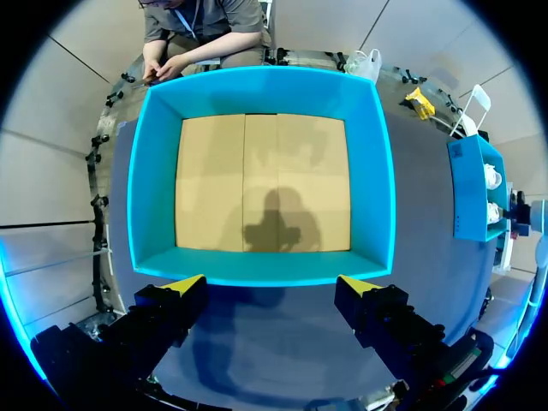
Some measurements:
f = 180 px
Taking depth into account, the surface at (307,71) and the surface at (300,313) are 17.6 in apart.
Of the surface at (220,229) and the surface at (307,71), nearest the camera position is the surface at (307,71).
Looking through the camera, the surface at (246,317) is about 13.4 in away.
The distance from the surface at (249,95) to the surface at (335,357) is 25.0 in.
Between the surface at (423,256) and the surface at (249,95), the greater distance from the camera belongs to the surface at (423,256).
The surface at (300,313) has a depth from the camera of 13.5 in.
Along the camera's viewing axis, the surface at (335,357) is 13.5 in out.
